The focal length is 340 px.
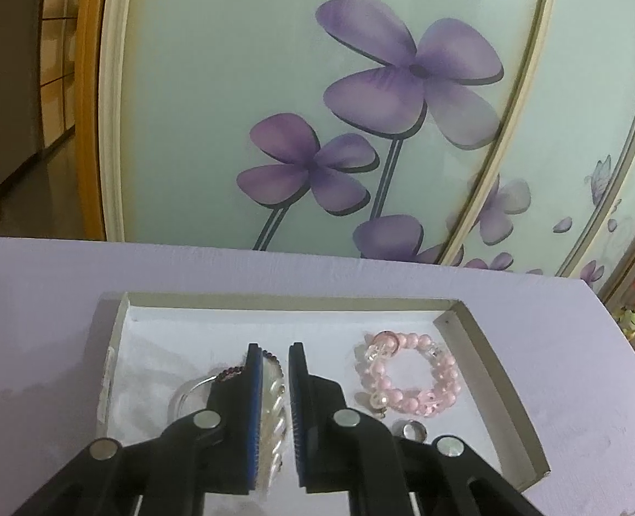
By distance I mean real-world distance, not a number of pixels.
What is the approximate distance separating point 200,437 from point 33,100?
2540mm

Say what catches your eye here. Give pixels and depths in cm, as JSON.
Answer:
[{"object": "tray", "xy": [490, 353], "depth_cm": 26.3}]

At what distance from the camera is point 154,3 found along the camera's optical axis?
1.218 ft

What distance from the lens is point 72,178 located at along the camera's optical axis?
1743 millimetres

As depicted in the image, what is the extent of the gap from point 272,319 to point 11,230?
71.22 inches

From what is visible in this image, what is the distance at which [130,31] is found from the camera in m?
0.388

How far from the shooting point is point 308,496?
0.520 ft

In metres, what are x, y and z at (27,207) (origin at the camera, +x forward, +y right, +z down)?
(1.380, -1.644, -0.320)

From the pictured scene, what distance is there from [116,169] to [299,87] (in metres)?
0.361

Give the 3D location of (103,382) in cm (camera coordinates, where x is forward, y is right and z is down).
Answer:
(15.0, -11.7, 6.9)

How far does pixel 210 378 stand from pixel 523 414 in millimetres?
245

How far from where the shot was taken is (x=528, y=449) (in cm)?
19.6

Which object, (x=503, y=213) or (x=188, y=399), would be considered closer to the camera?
(x=188, y=399)

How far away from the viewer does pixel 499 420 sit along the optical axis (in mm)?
229

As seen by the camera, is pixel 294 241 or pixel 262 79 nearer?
pixel 262 79

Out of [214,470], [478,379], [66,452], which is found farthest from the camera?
[478,379]

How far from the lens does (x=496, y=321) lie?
345 mm

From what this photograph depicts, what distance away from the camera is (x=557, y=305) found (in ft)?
1.396
